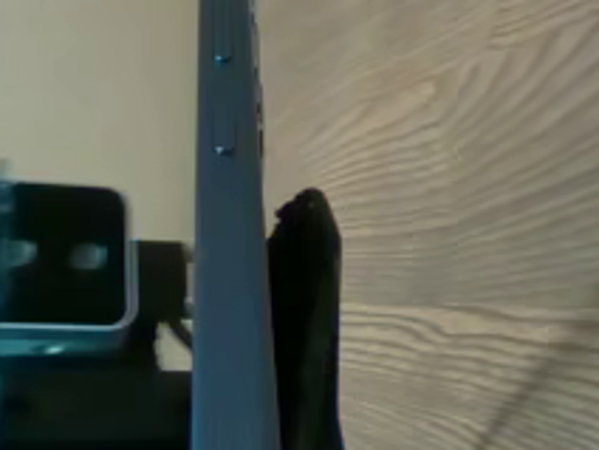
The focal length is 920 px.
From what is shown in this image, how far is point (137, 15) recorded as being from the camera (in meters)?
0.939

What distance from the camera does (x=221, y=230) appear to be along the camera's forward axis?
0.358ft

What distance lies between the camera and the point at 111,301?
0.237 metres

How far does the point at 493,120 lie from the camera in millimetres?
441

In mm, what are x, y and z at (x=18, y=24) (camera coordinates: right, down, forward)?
(-273, -193, 893)

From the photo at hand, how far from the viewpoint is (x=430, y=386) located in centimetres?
44.9

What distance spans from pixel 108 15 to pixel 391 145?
1.614ft

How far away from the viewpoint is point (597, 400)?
342mm

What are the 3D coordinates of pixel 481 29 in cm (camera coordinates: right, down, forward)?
(9.0, -9.6, 46.7)

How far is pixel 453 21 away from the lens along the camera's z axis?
1.618ft

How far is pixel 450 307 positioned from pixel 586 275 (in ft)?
0.310

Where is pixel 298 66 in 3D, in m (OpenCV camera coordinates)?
(-0.002, -0.118, 0.701)

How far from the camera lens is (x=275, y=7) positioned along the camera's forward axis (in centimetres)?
77.5

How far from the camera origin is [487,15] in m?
0.464

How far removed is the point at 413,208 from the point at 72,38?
1.741ft
